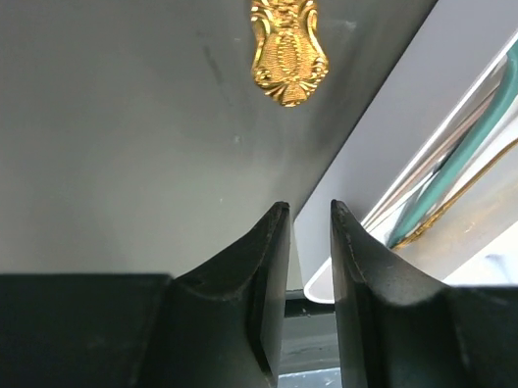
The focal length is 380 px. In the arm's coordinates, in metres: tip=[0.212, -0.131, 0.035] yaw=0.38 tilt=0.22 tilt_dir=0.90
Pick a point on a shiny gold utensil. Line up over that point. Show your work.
Shiny gold utensil: at (291, 66)
Where the gripper would land: (297, 163)
Offset right in the image ≈ -0.001 m
Offset up in the image ≈ 0.051 m
Image right, in the arm's axes = (cos(yaw), sin(yaw)) = (cos(0.38), sin(0.38)) = (0.929, 0.371)
Image up, in the arm's axes = (-sin(yaw), cos(yaw)) = (-0.371, 0.929)
Move = offset right × image right + offset up × image up = -0.001 × (0.929, 0.371) + 0.051 × (-0.371, 0.929) = (-0.020, 0.047) m
Goal = tip + move = (0.212, -0.131) + (-0.020, 0.047) = (0.192, -0.084) m
Distance to move = √((-0.020)² + 0.047²) = 0.051 m
Already lined up (within 0.02 m)? 0.051 ≥ 0.02, so no
